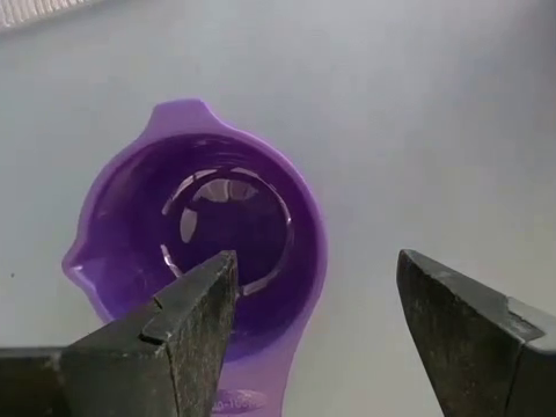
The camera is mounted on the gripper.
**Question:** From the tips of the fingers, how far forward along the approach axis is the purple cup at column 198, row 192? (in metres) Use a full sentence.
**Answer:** Projected onto the approach axis, the distance from the fingertips to the purple cup at column 198, row 192 comes to 0.055 metres.

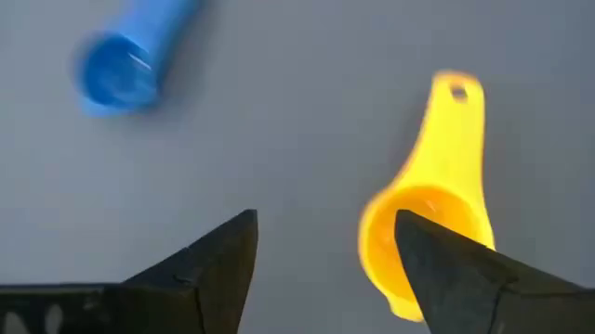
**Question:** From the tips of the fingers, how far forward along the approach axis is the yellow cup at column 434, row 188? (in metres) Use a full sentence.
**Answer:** Projected onto the approach axis, the distance from the fingertips to the yellow cup at column 434, row 188 comes to 0.060 metres.

